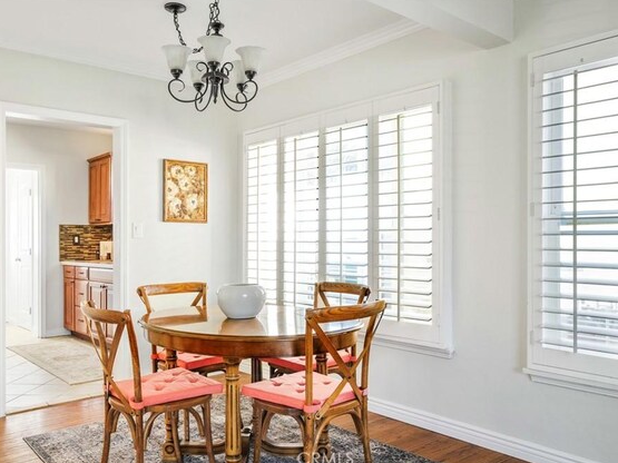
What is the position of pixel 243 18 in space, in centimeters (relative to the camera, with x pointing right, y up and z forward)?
(-41, 134, 328)

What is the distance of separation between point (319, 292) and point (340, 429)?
33.9 inches

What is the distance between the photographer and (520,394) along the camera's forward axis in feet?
9.35

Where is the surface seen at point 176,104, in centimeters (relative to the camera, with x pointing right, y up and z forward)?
(-115, 110, 450)

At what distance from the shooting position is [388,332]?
11.3 ft

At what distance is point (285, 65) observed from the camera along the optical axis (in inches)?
166

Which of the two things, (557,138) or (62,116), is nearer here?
(557,138)

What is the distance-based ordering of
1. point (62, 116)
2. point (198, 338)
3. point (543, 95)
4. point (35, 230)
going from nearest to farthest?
point (198, 338) → point (543, 95) → point (62, 116) → point (35, 230)

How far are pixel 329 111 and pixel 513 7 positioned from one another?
1451mm

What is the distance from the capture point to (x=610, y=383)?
97.1 inches

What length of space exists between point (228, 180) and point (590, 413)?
3.36 m

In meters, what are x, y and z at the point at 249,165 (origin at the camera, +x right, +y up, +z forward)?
(-0.53, 0.59, 4.67)

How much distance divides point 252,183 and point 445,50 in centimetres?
207

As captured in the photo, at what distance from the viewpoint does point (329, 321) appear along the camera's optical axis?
2196 mm

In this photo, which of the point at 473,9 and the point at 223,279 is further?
the point at 223,279

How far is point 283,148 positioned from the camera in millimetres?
4316

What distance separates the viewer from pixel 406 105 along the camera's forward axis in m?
3.35

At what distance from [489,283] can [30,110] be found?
10.9ft

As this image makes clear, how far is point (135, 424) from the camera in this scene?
2.26 meters

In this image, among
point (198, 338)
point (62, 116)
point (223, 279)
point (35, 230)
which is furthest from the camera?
point (35, 230)

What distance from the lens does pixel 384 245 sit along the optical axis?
346cm

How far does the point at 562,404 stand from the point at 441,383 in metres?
0.73
